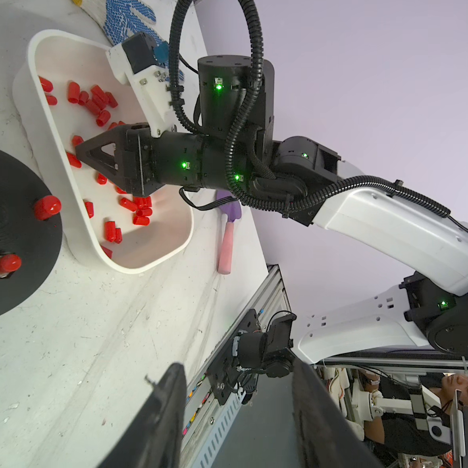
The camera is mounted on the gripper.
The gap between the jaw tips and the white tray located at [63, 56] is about 36.6 centimetres.
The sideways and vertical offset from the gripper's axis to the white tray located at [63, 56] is 20.1 centimetres left and 11.1 centimetres up.
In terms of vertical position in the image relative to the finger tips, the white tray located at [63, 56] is further up.
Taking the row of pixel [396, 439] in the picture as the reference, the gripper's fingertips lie above it.
